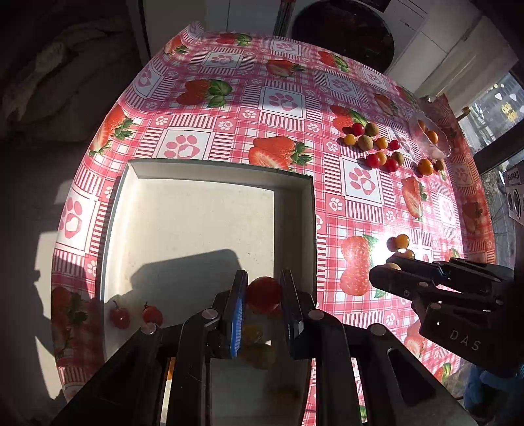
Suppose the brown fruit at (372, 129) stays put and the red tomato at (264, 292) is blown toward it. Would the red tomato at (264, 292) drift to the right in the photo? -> yes
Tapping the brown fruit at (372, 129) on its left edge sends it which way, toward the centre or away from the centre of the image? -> away from the centre
